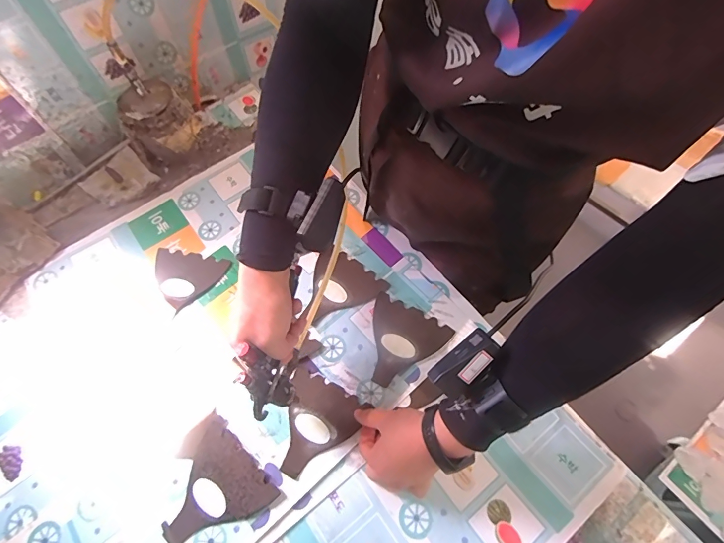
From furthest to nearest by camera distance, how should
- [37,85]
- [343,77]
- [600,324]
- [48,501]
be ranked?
[37,85] > [48,501] > [343,77] > [600,324]

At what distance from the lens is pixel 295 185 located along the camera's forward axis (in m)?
0.376

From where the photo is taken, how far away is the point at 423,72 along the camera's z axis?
1.078ft

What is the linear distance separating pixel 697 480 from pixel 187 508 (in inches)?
37.27

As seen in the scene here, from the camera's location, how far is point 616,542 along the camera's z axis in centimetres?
46.9

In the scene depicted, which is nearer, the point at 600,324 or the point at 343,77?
the point at 600,324

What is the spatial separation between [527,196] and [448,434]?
0.262 meters

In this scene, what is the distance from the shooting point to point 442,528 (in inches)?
18.44

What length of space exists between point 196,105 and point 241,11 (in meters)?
0.191

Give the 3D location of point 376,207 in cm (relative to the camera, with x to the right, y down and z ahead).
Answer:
(2.2, -9.5, 57.6)

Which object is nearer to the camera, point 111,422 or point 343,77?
point 343,77

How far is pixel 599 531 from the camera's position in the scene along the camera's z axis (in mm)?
471

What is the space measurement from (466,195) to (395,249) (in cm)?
20.3

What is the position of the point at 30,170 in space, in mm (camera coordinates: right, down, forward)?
(-552, -168, 651)

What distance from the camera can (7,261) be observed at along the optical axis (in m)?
0.616

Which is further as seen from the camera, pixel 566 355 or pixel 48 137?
pixel 48 137

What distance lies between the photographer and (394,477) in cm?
44.8

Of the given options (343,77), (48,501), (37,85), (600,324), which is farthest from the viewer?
(37,85)

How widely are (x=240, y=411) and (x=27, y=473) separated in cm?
28.0

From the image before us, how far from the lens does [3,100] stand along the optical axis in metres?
0.569

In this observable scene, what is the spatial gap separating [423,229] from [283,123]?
23.9cm

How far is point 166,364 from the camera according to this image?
1.812ft

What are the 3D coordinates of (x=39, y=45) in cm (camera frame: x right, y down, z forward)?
(-45.9, -32.2, 55.7)
